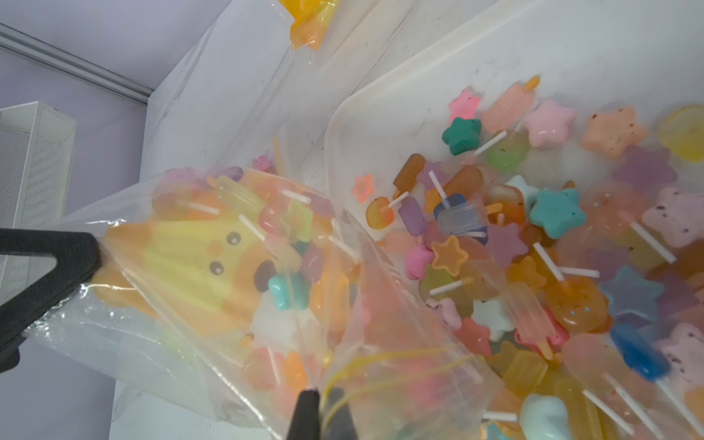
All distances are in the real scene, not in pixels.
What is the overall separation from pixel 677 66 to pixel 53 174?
69.8 centimetres

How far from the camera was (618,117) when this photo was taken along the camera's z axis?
170mm

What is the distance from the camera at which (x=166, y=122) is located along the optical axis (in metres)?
0.600

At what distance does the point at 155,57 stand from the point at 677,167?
77.4 centimetres

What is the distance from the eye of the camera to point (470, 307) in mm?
194

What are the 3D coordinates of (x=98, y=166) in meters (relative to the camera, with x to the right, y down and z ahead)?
(-0.529, -0.104, 0.635)

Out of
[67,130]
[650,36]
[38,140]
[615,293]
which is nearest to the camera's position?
[615,293]

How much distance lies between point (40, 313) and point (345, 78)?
27.6 centimetres

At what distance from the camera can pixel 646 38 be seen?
7.06 inches

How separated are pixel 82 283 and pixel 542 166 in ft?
0.773

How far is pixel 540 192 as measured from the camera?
18.1 cm

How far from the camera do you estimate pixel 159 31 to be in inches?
22.65

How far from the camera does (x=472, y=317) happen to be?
19.3 centimetres

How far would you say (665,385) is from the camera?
147 millimetres

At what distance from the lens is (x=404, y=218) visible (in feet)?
0.788

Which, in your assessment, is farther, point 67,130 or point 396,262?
point 67,130

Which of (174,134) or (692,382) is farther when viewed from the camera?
(174,134)

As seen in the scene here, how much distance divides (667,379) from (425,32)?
23.9cm

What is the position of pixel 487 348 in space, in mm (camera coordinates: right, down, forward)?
(70, 63, 185)

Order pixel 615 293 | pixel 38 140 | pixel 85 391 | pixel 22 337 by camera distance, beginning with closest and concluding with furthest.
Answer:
pixel 22 337, pixel 615 293, pixel 38 140, pixel 85 391

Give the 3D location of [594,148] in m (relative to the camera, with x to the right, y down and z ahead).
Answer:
(0.118, -0.033, 0.177)

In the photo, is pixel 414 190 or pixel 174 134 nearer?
pixel 414 190

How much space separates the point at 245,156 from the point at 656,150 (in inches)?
14.31
